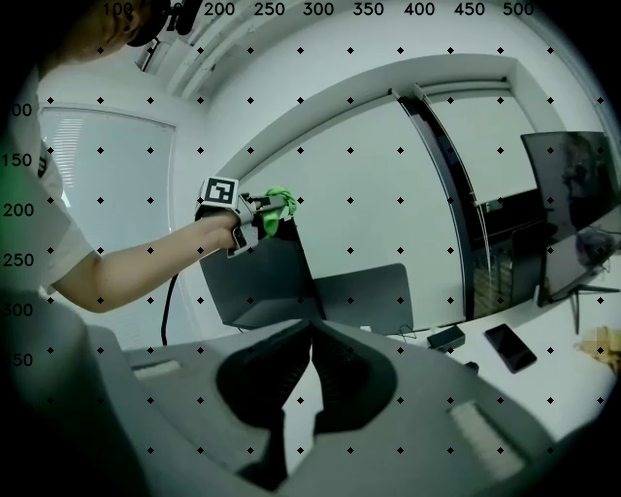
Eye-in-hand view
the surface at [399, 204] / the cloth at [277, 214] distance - 0.497 metres
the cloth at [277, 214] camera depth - 0.346 metres
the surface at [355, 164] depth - 0.600 metres
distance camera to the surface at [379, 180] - 0.564 metres
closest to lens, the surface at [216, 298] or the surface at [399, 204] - The surface at [399, 204]
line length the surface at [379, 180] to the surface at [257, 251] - 0.564 metres
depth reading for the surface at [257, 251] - 0.437 metres
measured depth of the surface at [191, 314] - 0.690 metres
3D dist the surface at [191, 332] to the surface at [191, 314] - 0.108 metres
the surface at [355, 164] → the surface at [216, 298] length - 0.921 metres
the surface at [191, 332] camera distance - 0.658 metres
